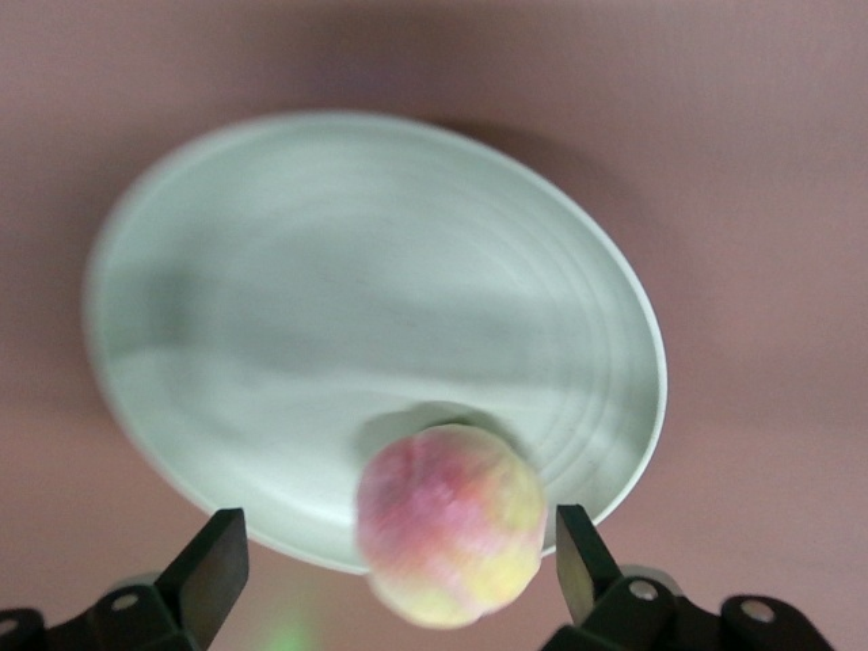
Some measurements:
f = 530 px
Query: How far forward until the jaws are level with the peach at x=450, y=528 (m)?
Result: 0.014
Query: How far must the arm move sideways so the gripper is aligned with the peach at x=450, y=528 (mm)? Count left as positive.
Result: -16
